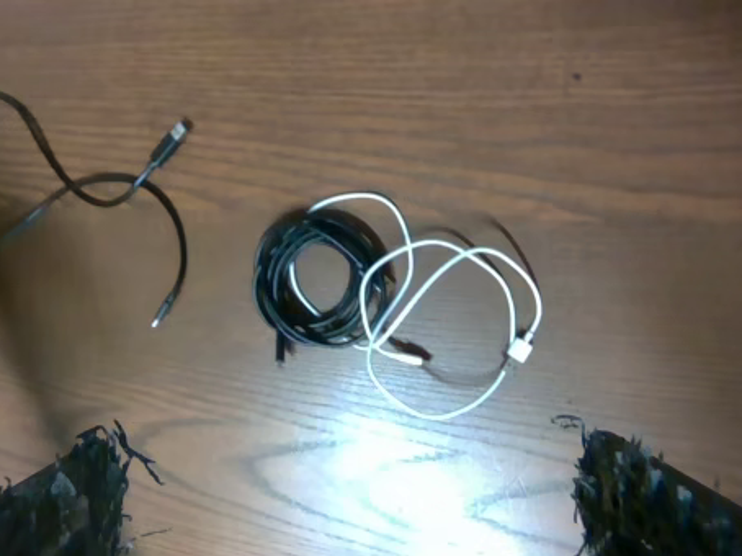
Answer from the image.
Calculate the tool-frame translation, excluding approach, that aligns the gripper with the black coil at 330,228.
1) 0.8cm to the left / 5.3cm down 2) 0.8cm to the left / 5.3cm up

1

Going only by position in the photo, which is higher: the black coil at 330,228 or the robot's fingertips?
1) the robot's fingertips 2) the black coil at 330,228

2

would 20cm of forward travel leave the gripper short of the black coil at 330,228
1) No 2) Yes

2

